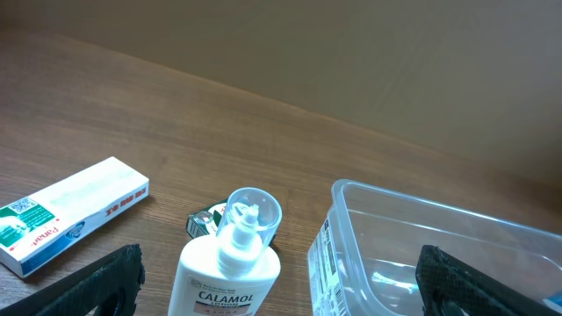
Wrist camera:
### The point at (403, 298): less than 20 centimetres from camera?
No.

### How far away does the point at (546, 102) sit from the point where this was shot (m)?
Approx. 0.613 metres.

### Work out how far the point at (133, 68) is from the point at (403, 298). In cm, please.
Approx. 56.1 centimetres.

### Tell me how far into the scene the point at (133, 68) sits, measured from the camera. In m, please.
Approx. 0.524 metres.

